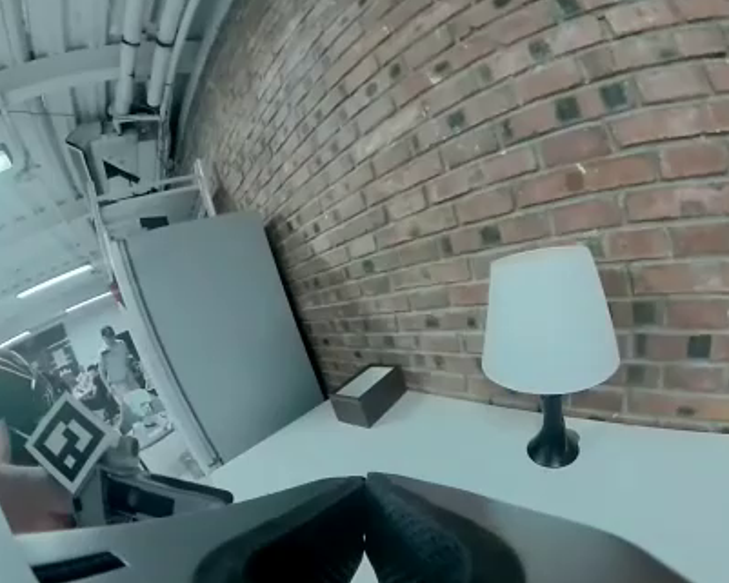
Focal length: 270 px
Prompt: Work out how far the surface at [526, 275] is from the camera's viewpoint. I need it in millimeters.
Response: 329 millimetres or so.

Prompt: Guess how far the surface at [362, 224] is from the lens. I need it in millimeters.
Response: Somewhere near 764 millimetres.

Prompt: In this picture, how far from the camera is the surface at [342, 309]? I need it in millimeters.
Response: Roughly 946 millimetres.

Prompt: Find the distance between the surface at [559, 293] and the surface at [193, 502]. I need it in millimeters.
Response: Close to 451 millimetres.

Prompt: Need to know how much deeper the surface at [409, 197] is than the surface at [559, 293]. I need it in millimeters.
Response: I'd say 325 millimetres.

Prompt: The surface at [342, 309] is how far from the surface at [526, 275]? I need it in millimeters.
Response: Approximately 685 millimetres.

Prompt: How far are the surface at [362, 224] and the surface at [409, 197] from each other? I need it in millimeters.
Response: Around 177 millimetres.

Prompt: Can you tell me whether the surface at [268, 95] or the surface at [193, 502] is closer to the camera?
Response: The surface at [193, 502], I think.

